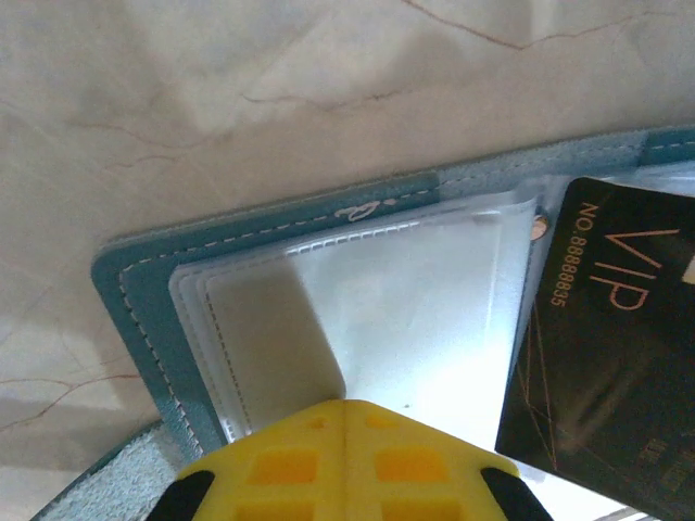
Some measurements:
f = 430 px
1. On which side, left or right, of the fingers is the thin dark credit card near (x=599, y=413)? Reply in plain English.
Measured against the claw, the thin dark credit card near (x=599, y=413) lies right.
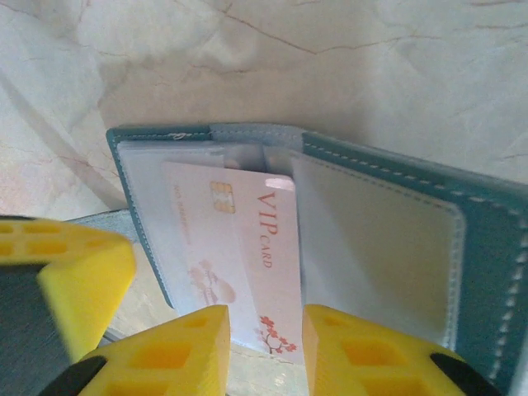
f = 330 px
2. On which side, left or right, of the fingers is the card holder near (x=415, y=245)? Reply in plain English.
Measured against the claw, the card holder near (x=415, y=245) lies right.
